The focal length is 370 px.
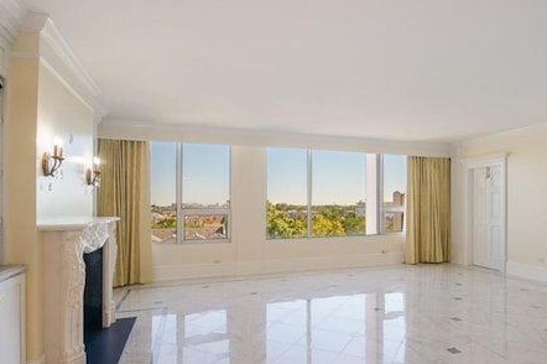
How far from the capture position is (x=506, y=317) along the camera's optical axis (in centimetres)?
392

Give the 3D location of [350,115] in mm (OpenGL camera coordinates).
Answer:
(1169, 979, -5503)

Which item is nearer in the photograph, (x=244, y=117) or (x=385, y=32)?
(x=385, y=32)

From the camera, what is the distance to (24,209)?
2.82 m

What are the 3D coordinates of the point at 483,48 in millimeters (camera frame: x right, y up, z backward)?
(1796, 1137, -3056)

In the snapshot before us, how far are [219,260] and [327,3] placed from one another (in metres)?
5.09

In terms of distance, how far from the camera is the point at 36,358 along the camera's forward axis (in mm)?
2802

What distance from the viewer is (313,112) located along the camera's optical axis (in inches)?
211

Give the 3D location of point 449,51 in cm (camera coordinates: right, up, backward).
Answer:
(154, 114, -315)

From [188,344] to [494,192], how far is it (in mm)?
6297

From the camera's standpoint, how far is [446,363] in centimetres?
286

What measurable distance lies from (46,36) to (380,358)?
368 centimetres

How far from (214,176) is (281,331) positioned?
12.0 ft

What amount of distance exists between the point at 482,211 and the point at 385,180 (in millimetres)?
2082

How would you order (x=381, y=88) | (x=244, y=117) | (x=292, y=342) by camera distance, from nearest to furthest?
1. (x=292, y=342)
2. (x=381, y=88)
3. (x=244, y=117)

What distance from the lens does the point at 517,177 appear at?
609cm

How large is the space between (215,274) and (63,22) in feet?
15.0

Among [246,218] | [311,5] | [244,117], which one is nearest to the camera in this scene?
[311,5]

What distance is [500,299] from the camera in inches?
185

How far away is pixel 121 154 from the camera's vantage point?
6302mm

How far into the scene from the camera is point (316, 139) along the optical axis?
714cm

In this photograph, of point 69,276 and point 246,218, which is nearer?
point 69,276

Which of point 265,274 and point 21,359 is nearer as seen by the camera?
point 21,359
